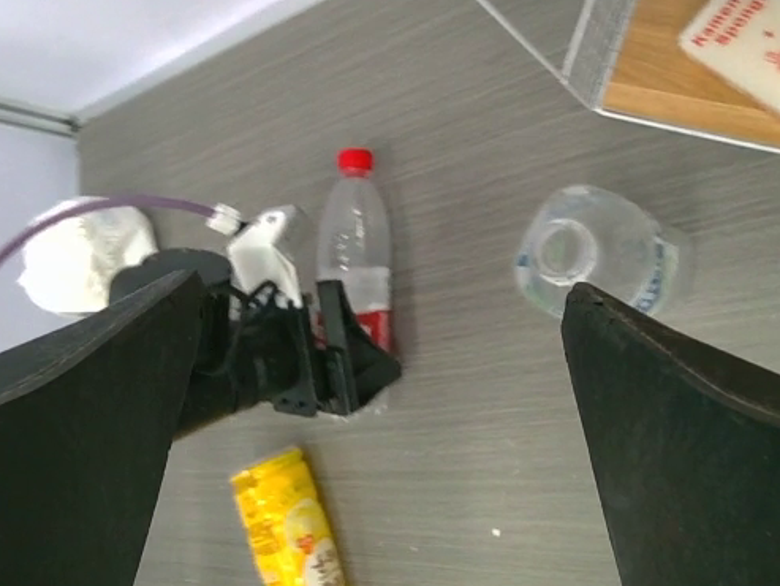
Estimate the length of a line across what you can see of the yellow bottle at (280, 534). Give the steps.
Real size: about 7.1 cm
Edges: (250, 544), (330, 519)
Size in the image = sqrt((330 - 250)^2 + (544 - 519)^2) = 84 px
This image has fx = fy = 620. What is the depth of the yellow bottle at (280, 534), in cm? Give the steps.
Depth = focal length * real size / size in the image = 620 * 7.1 / 84 = 52.4 cm
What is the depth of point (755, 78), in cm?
37.8
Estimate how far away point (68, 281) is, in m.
0.688
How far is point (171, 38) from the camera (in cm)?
75.7
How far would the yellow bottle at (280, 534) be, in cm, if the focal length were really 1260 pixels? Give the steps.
Depth = focal length * real size / size in the image = 1260 * 7.1 / 84 = 106.5 cm
